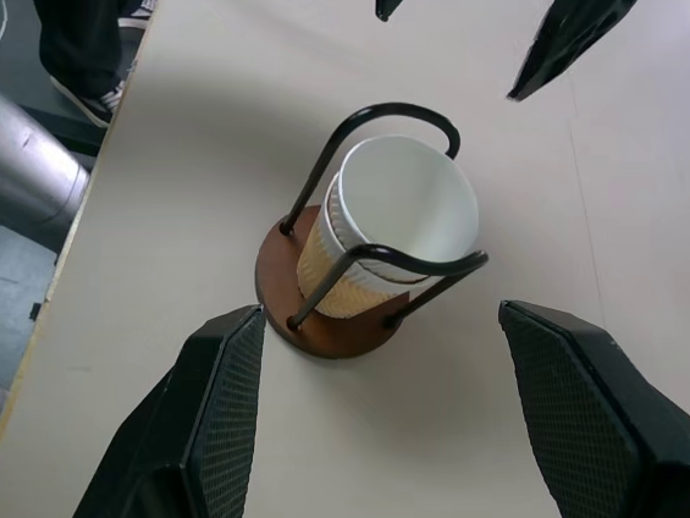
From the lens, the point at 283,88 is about 35.1 cm away.
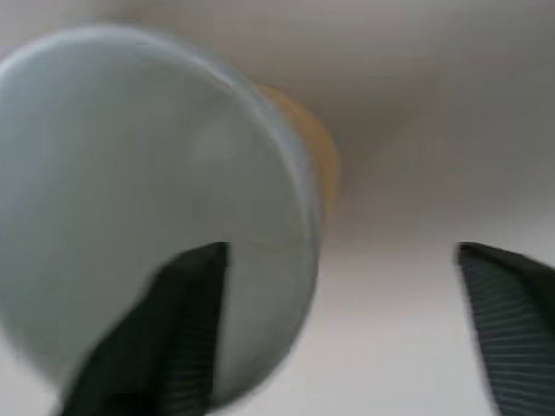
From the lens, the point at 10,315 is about 10.3 cm away.
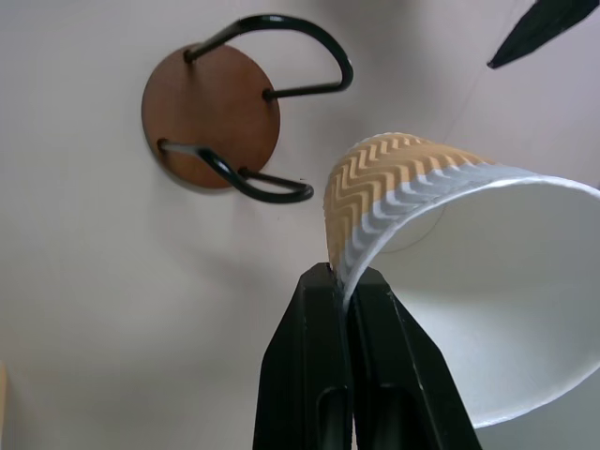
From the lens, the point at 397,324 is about 6.8 cm away.
